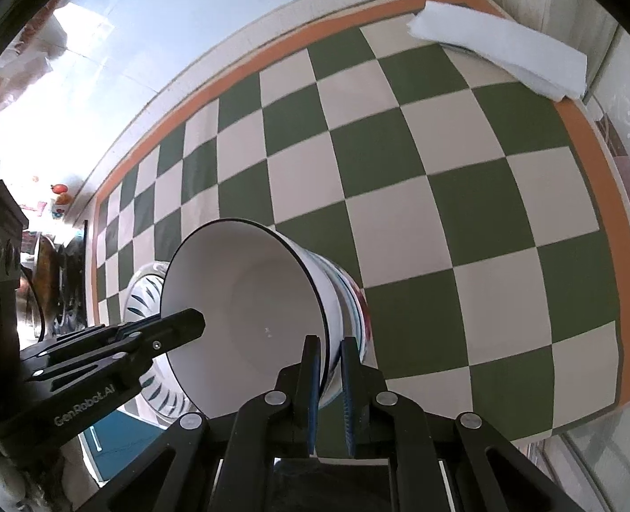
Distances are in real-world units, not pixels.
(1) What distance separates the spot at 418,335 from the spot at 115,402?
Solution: About 20.3 centimeters.
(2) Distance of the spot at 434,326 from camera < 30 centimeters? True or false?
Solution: True.
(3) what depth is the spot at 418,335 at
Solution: About 19.9 centimeters from the camera.
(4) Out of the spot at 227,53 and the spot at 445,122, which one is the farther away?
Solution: The spot at 227,53.
